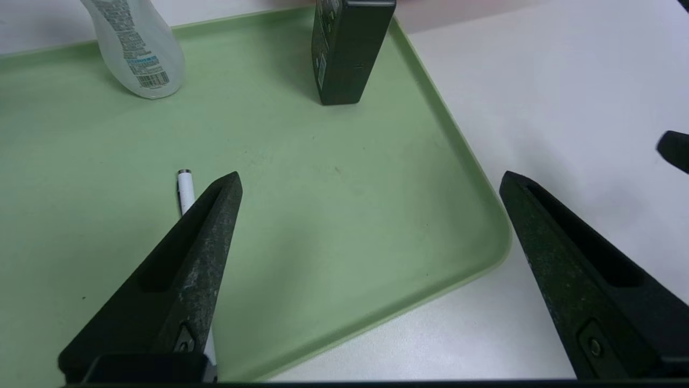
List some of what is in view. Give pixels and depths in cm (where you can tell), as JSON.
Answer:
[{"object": "dark bottle", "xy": [346, 48], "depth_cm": 22.8}, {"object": "clear bottle", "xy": [138, 52]}]

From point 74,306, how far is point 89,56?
0.185 meters

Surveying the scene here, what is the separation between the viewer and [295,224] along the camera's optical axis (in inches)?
9.83

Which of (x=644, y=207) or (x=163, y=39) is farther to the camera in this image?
(x=644, y=207)

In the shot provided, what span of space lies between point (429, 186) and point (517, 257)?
0.088 meters

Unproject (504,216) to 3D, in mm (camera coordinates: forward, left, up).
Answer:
(275, -130, -20)

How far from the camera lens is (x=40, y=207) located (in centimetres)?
22.4

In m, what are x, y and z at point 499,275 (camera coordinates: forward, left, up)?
(0.264, -0.121, -0.064)

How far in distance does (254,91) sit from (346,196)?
0.373ft

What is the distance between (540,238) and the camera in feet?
0.317

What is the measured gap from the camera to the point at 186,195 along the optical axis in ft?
0.779

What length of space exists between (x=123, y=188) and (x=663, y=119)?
501 mm

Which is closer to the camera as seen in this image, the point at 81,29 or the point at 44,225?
the point at 44,225

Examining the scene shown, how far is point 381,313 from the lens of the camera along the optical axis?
0.238 m

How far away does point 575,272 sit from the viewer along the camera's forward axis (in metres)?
0.082

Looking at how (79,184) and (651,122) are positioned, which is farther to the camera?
(651,122)

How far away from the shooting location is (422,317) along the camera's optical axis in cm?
24.2

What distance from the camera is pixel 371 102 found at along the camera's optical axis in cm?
29.7
